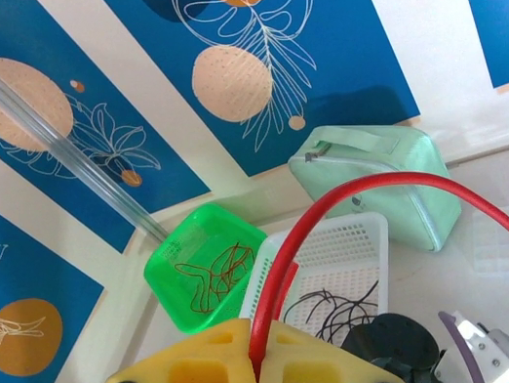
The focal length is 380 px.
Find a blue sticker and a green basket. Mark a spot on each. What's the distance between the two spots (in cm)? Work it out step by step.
Blue sticker: at (277, 53), depth ≈ 70.8 cm
Green basket: at (197, 275), depth ≈ 102.3 cm
Offset in the image plane ≈ 50.7 cm
Depth offset = 102.3 - 70.8 = 31.5 cm
Total distance = √(offset in the image plane² + depth offset²) = √(50.7² + 31.5²) = 59.7 cm
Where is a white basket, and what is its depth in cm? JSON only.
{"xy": [342, 258], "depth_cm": 74.6}
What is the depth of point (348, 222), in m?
0.69
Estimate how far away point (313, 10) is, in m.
0.64
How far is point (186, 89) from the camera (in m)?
0.81
